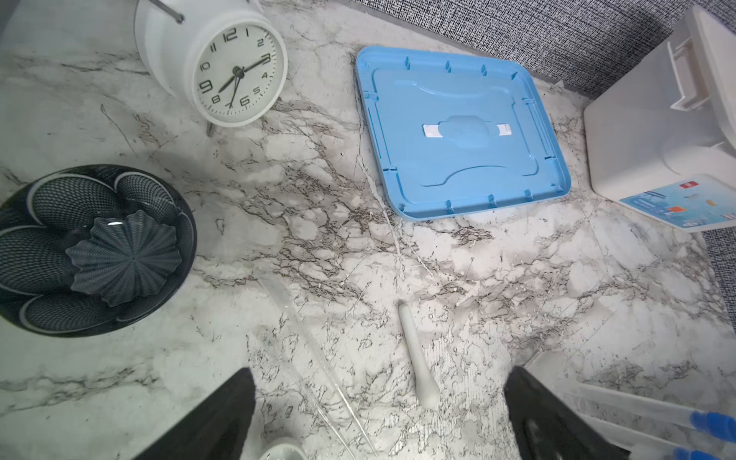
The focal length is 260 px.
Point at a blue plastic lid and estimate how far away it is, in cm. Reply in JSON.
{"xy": [466, 147], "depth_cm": 38.3}
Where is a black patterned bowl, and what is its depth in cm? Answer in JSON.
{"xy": [98, 230], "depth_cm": 20.9}
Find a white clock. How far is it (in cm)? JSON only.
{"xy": [211, 46], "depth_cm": 20.5}
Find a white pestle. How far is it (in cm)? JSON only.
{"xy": [427, 390], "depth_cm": 26.3}
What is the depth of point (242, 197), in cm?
27.1
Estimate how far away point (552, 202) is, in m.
0.42
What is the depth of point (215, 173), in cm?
26.8
